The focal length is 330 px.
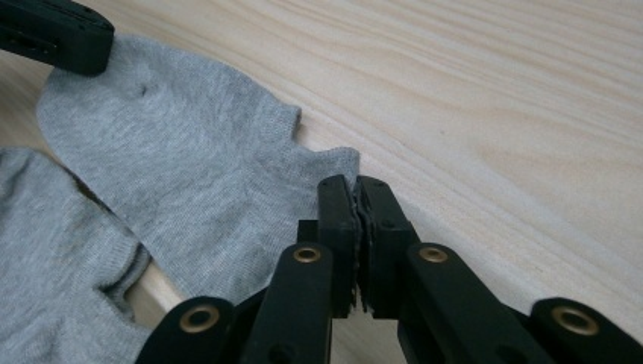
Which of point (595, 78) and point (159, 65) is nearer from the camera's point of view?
point (595, 78)

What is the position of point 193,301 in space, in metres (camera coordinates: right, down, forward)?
(-0.024, 0.022, 0.062)

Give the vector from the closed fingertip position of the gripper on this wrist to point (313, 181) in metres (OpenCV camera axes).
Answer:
(-0.011, -0.009, 0.001)

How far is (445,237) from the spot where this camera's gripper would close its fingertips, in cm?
3.7

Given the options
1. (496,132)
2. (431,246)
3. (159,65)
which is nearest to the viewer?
(431,246)

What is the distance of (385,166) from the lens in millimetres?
130

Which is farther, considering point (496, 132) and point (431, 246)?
point (496, 132)

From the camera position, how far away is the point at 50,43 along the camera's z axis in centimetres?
13.9

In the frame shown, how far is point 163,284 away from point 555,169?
14.6 cm

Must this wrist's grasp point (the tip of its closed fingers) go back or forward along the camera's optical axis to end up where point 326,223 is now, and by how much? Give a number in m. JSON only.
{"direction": "back", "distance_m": 0.036}

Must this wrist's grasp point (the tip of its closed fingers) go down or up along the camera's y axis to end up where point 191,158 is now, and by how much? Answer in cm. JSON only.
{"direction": "up", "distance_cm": 1.8}

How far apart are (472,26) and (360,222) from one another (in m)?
0.125

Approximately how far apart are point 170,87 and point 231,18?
5.5 centimetres

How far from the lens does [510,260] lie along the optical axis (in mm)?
110

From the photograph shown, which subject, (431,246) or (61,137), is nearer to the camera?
(431,246)

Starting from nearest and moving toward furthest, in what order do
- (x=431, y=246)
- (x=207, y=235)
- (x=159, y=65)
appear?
(x=431, y=246)
(x=207, y=235)
(x=159, y=65)

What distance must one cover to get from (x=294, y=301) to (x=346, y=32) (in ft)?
0.474

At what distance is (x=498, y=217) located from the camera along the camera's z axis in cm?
11.6

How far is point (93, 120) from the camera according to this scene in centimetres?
15.3

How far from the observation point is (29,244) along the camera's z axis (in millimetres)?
130

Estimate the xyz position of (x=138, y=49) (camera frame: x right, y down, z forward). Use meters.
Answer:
(-0.087, -0.064, 0.157)

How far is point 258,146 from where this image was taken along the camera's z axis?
0.126 m

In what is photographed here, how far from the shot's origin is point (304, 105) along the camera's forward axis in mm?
148

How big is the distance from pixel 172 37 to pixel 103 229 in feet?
0.377

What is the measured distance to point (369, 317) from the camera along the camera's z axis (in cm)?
10.8

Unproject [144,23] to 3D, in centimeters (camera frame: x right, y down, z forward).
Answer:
(-10.1, -9.2, 18.8)

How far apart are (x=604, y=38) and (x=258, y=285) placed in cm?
17.6
